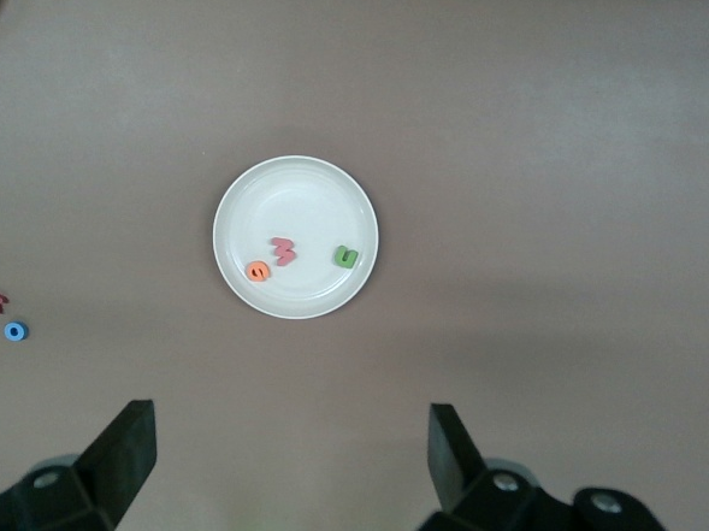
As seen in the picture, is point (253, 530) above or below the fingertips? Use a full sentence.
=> In the picture, point (253, 530) is below the fingertips.
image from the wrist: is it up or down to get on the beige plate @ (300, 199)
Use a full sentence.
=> As shown by the wrist cam, the gripper reaches the beige plate in aim by moving up.
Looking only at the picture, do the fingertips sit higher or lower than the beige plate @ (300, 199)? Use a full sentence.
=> In the picture, the fingertips appear lower than the beige plate @ (300, 199).
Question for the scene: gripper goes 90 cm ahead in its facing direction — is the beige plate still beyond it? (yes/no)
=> no
